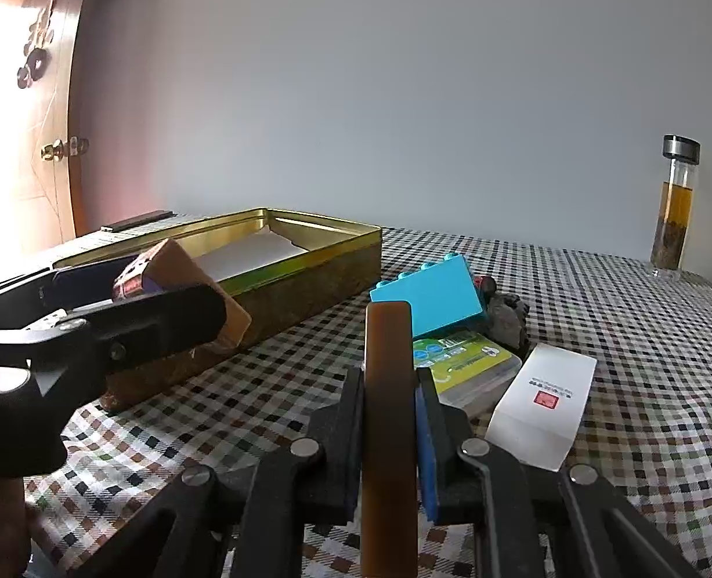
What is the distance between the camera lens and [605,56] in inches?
14.21

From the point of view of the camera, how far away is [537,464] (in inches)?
5.13

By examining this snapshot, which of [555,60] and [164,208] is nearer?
[555,60]

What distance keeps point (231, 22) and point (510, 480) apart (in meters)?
0.826

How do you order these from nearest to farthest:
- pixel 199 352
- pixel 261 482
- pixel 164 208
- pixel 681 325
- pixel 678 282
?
1. pixel 261 482
2. pixel 199 352
3. pixel 681 325
4. pixel 678 282
5. pixel 164 208

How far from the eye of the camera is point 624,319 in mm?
269

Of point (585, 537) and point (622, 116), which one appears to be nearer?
point (585, 537)

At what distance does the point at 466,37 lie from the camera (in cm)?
43.6

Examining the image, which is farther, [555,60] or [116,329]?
[555,60]

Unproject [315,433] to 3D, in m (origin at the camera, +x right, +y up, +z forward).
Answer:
(-0.011, -0.037, 0.086)

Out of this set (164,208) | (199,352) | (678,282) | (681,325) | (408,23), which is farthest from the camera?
(164,208)

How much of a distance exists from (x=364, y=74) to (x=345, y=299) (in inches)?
16.46

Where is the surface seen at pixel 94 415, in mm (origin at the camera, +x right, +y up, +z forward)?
(-152, -72, 155)

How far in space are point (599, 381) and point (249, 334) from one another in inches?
9.42

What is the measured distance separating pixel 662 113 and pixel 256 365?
649mm

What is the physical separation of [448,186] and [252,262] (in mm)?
328

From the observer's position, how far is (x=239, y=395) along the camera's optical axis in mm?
188

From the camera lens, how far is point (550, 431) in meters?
0.126

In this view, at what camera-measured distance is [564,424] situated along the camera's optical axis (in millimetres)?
128

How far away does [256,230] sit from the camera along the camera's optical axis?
1.462ft

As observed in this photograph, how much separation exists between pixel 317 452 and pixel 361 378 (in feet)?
0.125

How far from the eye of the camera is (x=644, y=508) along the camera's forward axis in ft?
0.315

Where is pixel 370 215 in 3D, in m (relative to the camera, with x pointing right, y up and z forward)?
(0.024, 0.125, 0.596)
